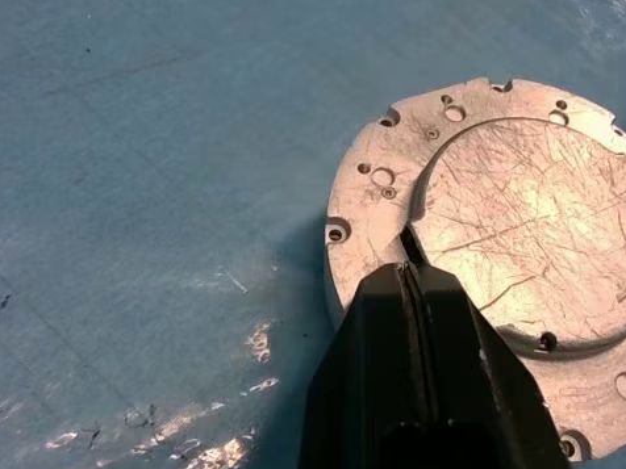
Q1. What distance separates the lid at x=542, y=231 from the camera in centimeters? Tell me briefly.
A1. The lid at x=542, y=231 sits about 10.9 centimeters away.

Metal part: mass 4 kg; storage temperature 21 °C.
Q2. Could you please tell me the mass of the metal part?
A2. It is 4 kg.

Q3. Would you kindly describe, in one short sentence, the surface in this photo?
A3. It is a worn blue surface with scuffs and shiny marks.

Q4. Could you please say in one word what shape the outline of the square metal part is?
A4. Round

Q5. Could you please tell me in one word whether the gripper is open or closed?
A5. Closed

